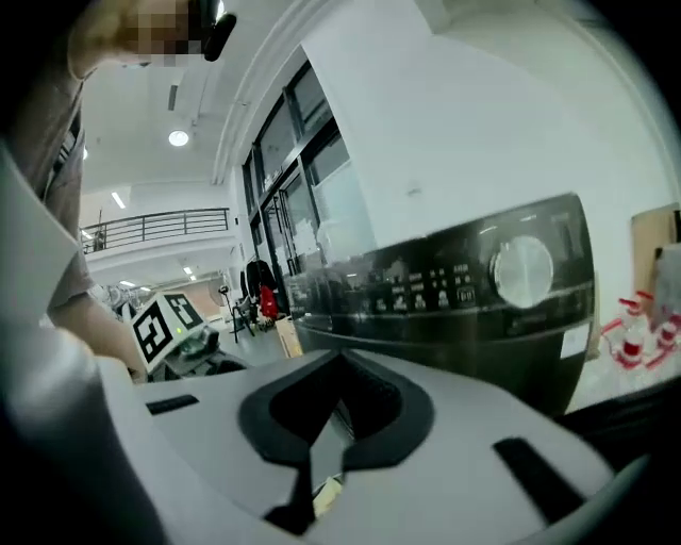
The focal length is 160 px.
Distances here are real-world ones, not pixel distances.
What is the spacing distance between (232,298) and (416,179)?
483.8cm

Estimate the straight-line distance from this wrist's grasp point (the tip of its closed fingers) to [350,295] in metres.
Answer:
0.159

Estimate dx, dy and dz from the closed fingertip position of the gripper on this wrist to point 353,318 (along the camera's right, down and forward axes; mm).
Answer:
(31, 31, 160)

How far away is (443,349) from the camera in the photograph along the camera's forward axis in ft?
0.567

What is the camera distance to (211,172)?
13.344ft

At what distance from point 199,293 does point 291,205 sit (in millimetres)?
4121

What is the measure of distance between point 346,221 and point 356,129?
0.964 meters

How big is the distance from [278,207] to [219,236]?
3.045m

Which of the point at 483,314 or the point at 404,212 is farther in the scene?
the point at 404,212

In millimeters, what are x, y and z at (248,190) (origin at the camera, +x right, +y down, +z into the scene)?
(-2611, -2291, 3949)

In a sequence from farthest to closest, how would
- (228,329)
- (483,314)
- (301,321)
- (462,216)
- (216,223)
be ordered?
(216,223)
(228,329)
(462,216)
(301,321)
(483,314)

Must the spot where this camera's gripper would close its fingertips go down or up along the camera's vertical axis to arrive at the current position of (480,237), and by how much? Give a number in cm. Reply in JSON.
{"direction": "up", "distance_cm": 8.6}

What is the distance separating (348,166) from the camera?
5.346ft

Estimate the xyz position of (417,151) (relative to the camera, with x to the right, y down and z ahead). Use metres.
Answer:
(0.501, -0.761, 0.833)

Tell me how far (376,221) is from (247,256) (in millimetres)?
3775

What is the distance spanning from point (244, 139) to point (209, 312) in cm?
496.0

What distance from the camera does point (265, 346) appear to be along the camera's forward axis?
7.052ft

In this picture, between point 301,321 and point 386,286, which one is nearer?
point 386,286

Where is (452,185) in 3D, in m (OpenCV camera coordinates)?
(0.659, -0.491, 0.757)

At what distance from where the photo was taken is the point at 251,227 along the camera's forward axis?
3981mm

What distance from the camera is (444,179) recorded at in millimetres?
780

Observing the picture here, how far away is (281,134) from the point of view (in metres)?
2.540

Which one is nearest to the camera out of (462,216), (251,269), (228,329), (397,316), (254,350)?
(397,316)

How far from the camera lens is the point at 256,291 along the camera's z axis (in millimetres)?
2964

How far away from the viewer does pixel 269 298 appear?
293.9cm

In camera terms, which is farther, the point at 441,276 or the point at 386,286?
the point at 386,286

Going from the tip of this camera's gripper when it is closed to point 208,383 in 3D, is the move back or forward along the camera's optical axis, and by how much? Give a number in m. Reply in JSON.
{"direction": "back", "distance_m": 0.058}
